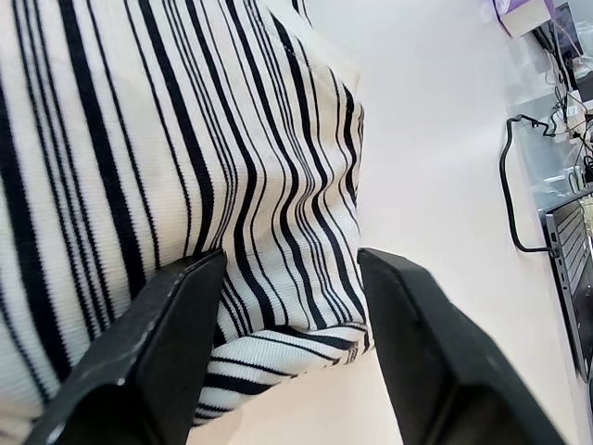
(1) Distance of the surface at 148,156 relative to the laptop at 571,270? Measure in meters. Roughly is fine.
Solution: 0.50
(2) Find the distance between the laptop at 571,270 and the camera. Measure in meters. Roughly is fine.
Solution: 0.36
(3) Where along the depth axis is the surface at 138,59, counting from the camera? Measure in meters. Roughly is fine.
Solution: 0.08
